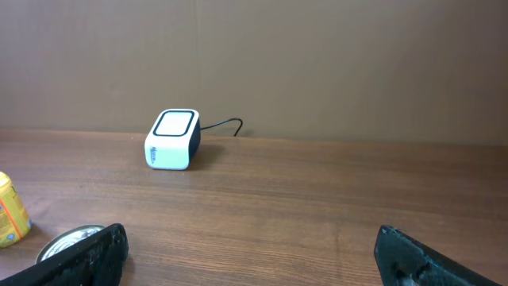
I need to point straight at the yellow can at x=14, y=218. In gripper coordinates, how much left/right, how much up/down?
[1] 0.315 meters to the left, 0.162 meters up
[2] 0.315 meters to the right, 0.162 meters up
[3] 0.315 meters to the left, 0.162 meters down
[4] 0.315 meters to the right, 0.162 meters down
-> 3
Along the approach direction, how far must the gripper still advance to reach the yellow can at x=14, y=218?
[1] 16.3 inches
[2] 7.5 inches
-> 2
